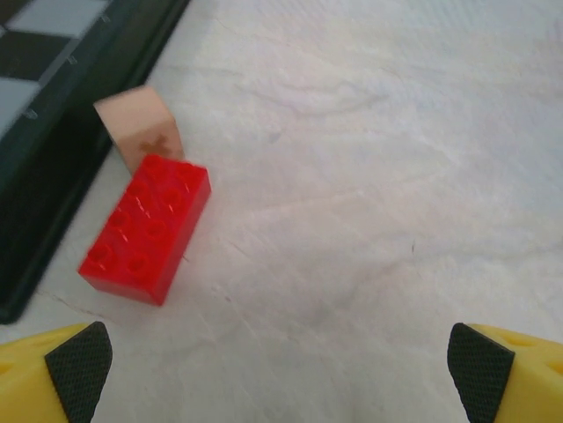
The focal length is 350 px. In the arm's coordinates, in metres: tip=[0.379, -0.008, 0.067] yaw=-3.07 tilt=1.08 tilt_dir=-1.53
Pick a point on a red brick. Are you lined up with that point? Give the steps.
Red brick: pixel (145, 229)
Where the gripper would land, going straight down: (271, 378)
Gap right in the image ≈ -0.053 m
Gap up in the image ≈ 0.052 m
Image right, in the arm's axes = (cos(yaw), sin(yaw)) = (cos(-3.07), sin(-3.07)) = (-0.997, -0.072)
Image up, in the arm's axes = (-sin(yaw), cos(yaw)) = (0.072, -0.997)
Move = gap right * image right + gap up * image up = -0.053 * (-0.997, -0.072) + 0.052 * (0.072, -0.997) = (0.057, -0.048) m
New position = tip + move = (0.379, -0.008) + (0.057, -0.048) = (0.436, -0.056) m
Distance to move = sqrt(0.057^2 + (-0.048)^2) = 0.075 m
Lined up (within 0.02 m)? 0.075 >= 0.02, so no
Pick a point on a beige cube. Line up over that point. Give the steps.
Beige cube: pixel (136, 123)
Where the gripper would land, going straight down: (271, 378)
Gap right in the image ≈ -0.066 m
Gap up in the image ≈ 0.103 m
Image right, in the arm's axes = (cos(yaw), sin(yaw)) = (cos(-3.07), sin(-3.07)) = (-0.997, -0.072)
Image up, in the arm's axes = (-sin(yaw), cos(yaw)) = (0.072, -0.997)
Move = gap right * image right + gap up * image up = -0.066 * (-0.997, -0.072) + 0.103 * (0.072, -0.997) = (0.073, -0.098) m
New position = tip + move = (0.379, -0.008) + (0.073, -0.098) = (0.452, -0.106) m
Distance to move = sqrt(0.073^2 + (-0.098)^2) = 0.122 m
Lined up before moving (within 0.02 m)? 0.122 >= 0.02, so no
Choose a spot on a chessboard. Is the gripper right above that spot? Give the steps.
Chessboard: pixel (53, 106)
Where the gripper would land, going straight down: (271, 378)
Gap right in the image ≈ -0.100 m
Gap up in the image ≈ 0.102 m
Image right, in the arm's axes = (cos(yaw), sin(yaw)) = (cos(-3.07), sin(-3.07)) = (-0.997, -0.072)
Image up, in the arm's axes = (-sin(yaw), cos(yaw)) = (0.072, -0.997)
Move = gap right * image right + gap up * image up = -0.100 * (-0.997, -0.072) + 0.102 * (0.072, -0.997) = (0.107, -0.094) m
New position = tip + move = (0.379, -0.008) + (0.107, -0.094) = (0.486, -0.102) m
Distance to move = sqrt(0.107^2 + (-0.094)^2) = 0.142 m
Lined up (within 0.02 m)? 0.142 >= 0.02, so no
